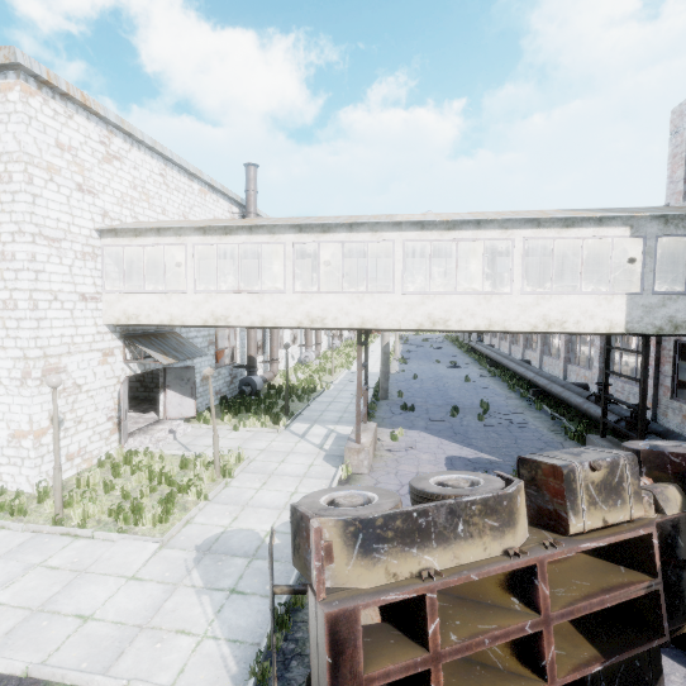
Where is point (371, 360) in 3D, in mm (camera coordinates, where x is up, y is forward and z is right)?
(-1655, 40233, 2818)

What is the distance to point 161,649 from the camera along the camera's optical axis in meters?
6.08

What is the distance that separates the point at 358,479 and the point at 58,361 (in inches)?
367

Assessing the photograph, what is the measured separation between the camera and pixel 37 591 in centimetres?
724

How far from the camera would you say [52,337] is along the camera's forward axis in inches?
444

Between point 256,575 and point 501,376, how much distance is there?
87.3 feet

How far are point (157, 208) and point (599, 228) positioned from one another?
15.1 m

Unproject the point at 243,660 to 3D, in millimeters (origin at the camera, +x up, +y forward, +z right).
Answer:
(-4565, 5932, -1434)

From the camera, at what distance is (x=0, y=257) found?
10545 millimetres

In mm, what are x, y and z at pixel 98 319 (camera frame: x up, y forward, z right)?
(764, 12927, -7872)

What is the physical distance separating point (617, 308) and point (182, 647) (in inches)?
470

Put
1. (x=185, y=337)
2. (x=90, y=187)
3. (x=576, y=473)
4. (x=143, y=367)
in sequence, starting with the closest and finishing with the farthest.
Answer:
(x=576, y=473) → (x=90, y=187) → (x=143, y=367) → (x=185, y=337)

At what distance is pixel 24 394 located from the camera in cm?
1077

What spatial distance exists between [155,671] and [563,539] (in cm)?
580

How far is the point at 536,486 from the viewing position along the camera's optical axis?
5.65 meters

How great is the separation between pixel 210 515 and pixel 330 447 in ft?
18.7

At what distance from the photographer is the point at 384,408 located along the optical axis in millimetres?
20852

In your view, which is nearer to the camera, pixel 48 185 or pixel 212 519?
pixel 212 519

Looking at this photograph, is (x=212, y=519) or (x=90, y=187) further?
(x=90, y=187)

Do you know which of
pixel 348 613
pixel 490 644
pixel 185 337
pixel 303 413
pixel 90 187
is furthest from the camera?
pixel 303 413

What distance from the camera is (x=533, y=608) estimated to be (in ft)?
15.4

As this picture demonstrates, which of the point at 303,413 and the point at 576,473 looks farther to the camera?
the point at 303,413

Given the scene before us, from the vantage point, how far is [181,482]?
11.7 metres
